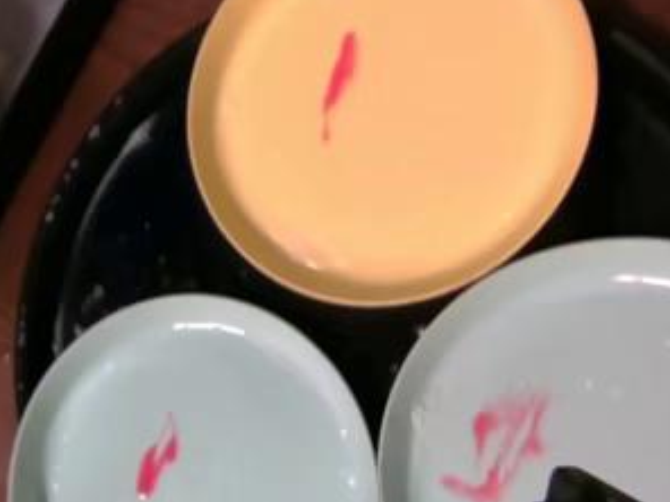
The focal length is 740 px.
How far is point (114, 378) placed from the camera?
375mm

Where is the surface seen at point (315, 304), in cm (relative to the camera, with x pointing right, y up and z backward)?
(-1.1, -2.6, -36.0)

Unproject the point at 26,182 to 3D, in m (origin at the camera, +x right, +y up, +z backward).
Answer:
(-0.189, 0.043, -0.427)

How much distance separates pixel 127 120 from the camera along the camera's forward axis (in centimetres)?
40.2

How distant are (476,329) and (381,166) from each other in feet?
0.285

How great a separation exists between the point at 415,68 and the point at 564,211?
0.092 meters

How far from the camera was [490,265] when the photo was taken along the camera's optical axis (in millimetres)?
326

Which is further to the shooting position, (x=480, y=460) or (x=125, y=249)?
(x=125, y=249)

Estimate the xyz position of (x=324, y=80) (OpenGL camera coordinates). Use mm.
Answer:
(-6, 83, -365)

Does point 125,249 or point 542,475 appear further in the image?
point 125,249

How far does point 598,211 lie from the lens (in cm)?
33.6

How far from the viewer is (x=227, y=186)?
0.370 metres

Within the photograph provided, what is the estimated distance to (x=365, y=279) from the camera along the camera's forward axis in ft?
1.154

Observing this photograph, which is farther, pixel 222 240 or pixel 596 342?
pixel 222 240

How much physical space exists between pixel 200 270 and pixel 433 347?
5.03 inches

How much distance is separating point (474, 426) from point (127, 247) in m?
0.201

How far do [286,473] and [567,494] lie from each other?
0.872ft

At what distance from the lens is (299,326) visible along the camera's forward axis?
361 millimetres

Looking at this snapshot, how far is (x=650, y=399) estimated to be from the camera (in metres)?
0.310

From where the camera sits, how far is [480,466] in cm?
32.4

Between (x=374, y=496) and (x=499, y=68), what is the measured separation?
195 mm
